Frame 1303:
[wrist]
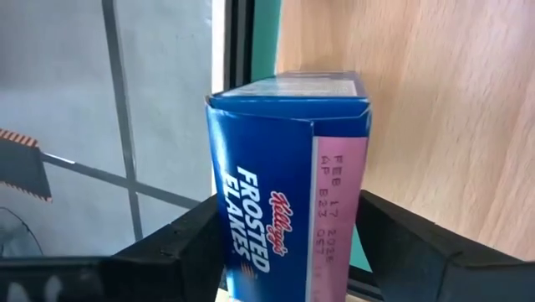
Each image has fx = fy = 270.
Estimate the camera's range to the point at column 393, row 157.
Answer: About 17.6 cm.
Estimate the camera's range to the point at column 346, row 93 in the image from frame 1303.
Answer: About 6.8 cm from the camera.
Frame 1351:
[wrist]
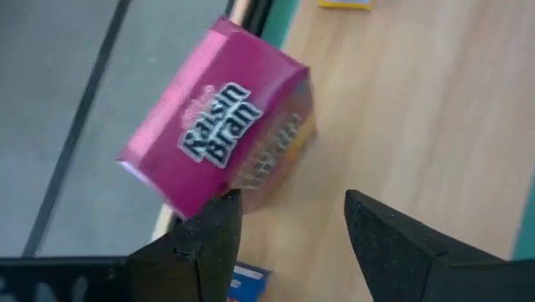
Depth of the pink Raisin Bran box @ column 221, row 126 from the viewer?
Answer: 9.4 cm or so.
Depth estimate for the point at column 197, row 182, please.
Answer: Roughly 9.4 cm from the viewpoint.
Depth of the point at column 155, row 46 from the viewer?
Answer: Estimated at 129.5 cm.
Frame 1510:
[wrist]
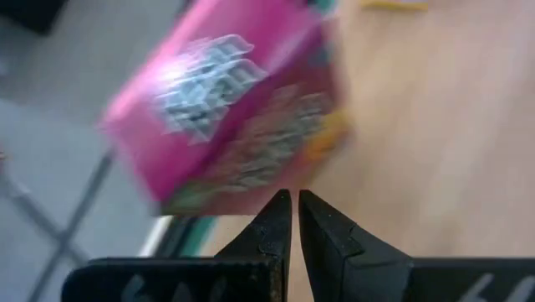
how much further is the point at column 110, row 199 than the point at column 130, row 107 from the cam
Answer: About 126.3 cm.
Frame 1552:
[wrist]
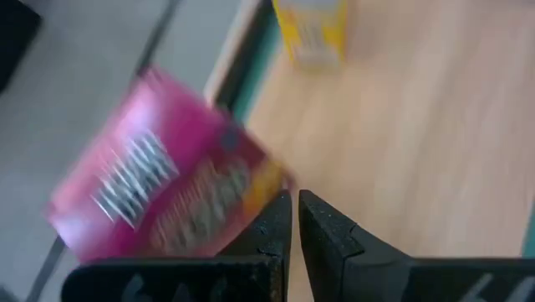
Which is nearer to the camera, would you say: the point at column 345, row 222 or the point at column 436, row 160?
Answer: the point at column 345, row 222
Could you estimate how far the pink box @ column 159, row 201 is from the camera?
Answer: Maybe 8.8 cm.
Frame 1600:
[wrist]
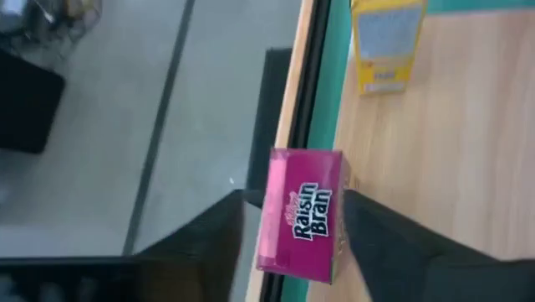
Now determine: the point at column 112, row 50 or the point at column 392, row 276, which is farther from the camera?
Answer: I'd go with the point at column 112, row 50.
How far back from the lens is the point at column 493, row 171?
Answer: Roughly 21.8 cm.
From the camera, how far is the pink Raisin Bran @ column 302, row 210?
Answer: The pink Raisin Bran @ column 302, row 210 sits about 14.7 cm away.
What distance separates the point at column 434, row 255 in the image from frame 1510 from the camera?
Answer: I'd estimate 15.2 cm.
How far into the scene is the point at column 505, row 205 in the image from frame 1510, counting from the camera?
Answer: Approximately 14.6 cm.
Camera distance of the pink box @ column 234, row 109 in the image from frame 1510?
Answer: Maybe 6.9 cm.
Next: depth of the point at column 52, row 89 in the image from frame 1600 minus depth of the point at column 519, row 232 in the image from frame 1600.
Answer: The point at column 52, row 89 in the image from frame 1600 is farther by 171.6 cm.
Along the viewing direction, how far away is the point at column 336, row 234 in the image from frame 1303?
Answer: Looks like 7.4 cm.
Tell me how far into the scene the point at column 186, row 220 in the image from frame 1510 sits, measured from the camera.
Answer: Somewhere near 24.0 cm.
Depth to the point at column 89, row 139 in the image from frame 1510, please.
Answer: 147.6 cm or so.
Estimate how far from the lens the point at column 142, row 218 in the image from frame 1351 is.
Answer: That's 116.0 cm.
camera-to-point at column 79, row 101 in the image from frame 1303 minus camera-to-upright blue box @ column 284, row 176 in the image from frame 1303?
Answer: It's 145.3 cm deeper.
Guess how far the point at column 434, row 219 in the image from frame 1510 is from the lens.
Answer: Estimated at 15.4 cm.
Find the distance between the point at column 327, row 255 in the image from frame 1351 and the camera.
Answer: The point at column 327, row 255 in the image from frame 1351 sits about 19.4 cm away.
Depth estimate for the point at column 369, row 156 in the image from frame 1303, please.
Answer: Looks like 18.1 cm.
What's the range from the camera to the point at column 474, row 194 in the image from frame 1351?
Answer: Its depth is about 18.2 cm.
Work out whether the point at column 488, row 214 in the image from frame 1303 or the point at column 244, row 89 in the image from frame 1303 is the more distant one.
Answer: The point at column 488, row 214 in the image from frame 1303, I'd say.
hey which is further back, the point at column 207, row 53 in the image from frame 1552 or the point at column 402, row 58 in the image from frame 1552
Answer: The point at column 207, row 53 in the image from frame 1552, by depth.
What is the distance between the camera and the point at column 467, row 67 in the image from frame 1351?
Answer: Approximately 19.4 cm.
